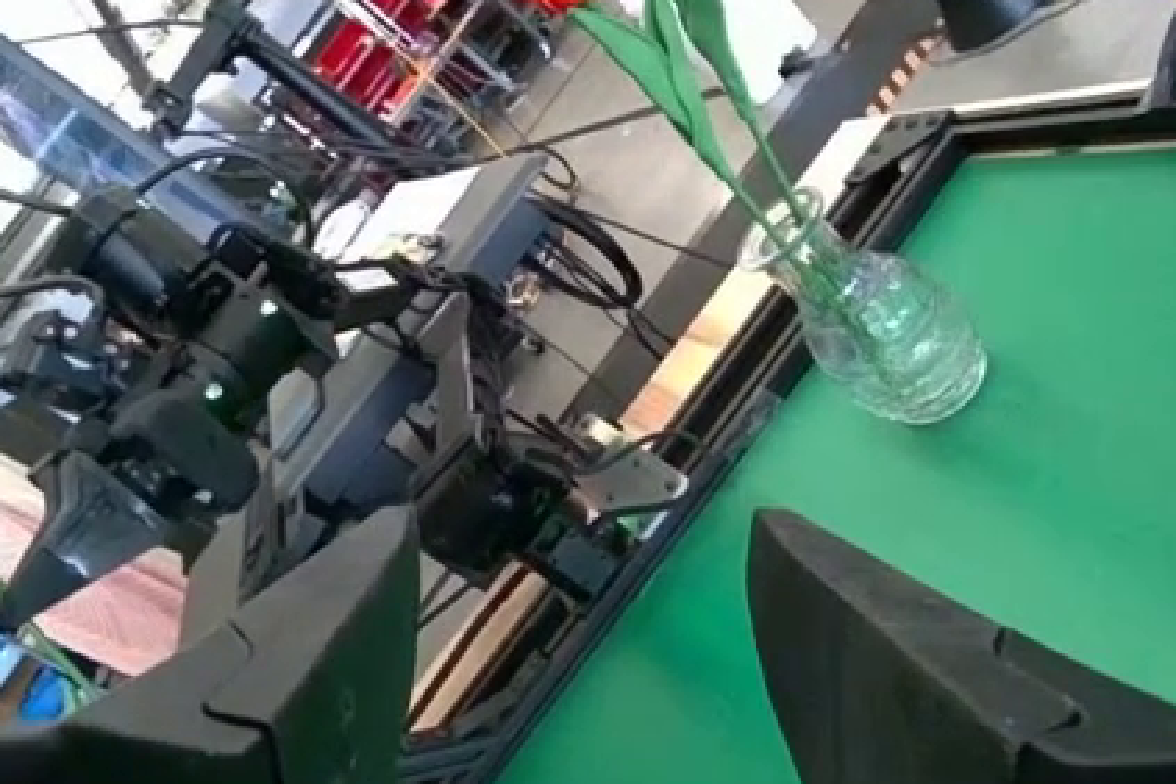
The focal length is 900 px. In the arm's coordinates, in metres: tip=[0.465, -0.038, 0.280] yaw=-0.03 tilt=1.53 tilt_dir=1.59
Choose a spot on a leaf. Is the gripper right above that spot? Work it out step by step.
Leaf: at (701, 4)
Spot straight below the gripper: below the image
Offset right in the image ≈ 0.090 m
Offset up in the image ≈ 0.307 m
Image right, in the arm's axes = (cos(yaw), sin(yaw)) = (cos(-0.03), sin(-0.03)) = (1.000, -0.030)
Image up, in the arm's axes = (-sin(yaw), cos(yaw)) = (0.030, 1.000)
Move = offset right × image right + offset up × image up = 0.090 × (1.000, -0.030) + 0.307 × (0.030, 1.000) = (0.099, 0.304) m
Goal = tip + move = (0.465, -0.038) + (0.099, 0.304) = (0.564, 0.266) m
Length of the move = √(0.099² + 0.304²) = 0.320 m
Lined up (within 0.02 m)? 0.320 ≥ 0.02, so no
